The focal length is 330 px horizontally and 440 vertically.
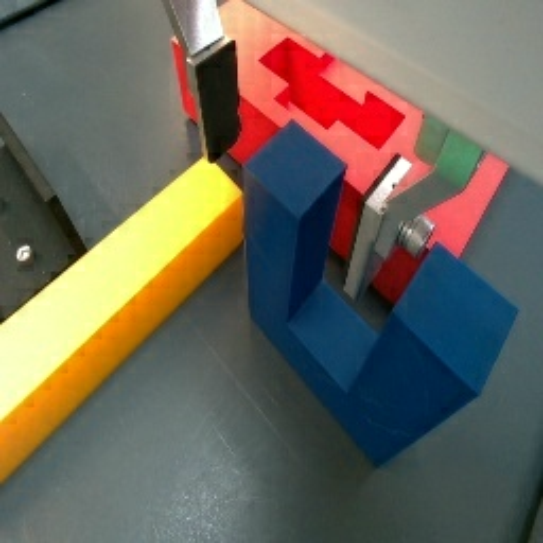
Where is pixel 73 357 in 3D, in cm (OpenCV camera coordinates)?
(-9.9, 3.3, 16.8)

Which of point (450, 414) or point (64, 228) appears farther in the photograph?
point (64, 228)

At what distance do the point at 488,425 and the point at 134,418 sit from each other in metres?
0.204

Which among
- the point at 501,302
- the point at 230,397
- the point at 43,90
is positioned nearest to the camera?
the point at 501,302

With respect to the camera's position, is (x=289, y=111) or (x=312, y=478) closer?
(x=312, y=478)

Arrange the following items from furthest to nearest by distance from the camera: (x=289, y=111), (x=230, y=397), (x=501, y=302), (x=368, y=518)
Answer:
1. (x=289, y=111)
2. (x=230, y=397)
3. (x=368, y=518)
4. (x=501, y=302)

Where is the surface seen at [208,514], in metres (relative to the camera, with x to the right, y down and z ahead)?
(-0.029, 0.094, 0.170)

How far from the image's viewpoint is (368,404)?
0.150 meters

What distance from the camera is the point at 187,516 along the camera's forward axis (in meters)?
0.169

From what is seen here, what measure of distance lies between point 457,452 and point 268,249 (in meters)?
0.138

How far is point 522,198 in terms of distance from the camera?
0.851 ft

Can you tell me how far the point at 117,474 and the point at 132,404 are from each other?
2.8 cm

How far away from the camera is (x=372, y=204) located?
0.111 m

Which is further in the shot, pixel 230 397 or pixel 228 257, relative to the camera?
pixel 228 257

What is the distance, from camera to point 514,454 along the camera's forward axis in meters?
0.182

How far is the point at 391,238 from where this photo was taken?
0.115 metres

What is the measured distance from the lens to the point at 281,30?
257mm

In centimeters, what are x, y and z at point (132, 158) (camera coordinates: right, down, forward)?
(-11.1, -7.1, 27.5)

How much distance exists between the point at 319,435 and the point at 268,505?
39mm

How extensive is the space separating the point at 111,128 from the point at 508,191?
335 mm

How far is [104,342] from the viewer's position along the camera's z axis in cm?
18.1

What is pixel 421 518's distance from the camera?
0.555ft

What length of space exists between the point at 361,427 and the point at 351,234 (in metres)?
0.089
